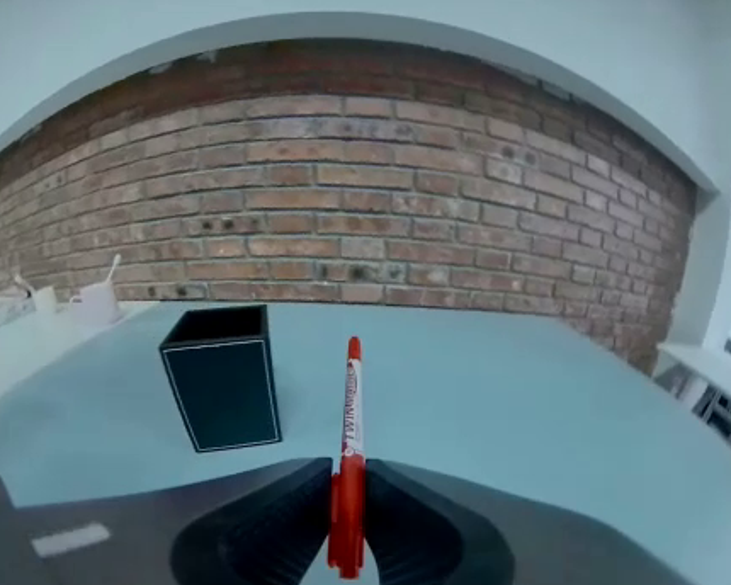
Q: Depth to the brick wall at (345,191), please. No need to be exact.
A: I'd estimate 0.61 m.
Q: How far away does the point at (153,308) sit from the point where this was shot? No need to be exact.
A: It's roughly 0.56 m from the lens.
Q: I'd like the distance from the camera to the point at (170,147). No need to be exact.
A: Somewhere near 0.54 m.
